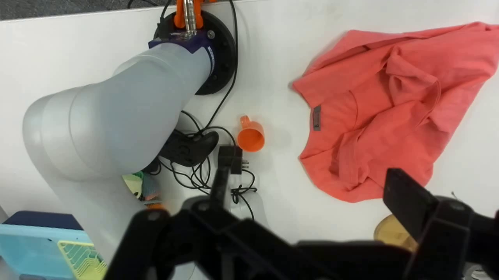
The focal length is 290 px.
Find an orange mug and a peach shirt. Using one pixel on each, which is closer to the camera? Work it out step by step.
Orange mug: at (250, 139), depth ≈ 60.6 cm
Peach shirt: at (389, 113), depth ≈ 52.6 cm
Depths: 52.6 < 60.6
Closer to the camera: peach shirt
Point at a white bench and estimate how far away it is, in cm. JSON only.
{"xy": [285, 50], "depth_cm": 52.6}
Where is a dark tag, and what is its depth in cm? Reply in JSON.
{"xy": [316, 118], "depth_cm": 57.8}
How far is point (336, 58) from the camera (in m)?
0.510
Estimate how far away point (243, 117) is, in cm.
58.8
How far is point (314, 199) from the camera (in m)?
0.697
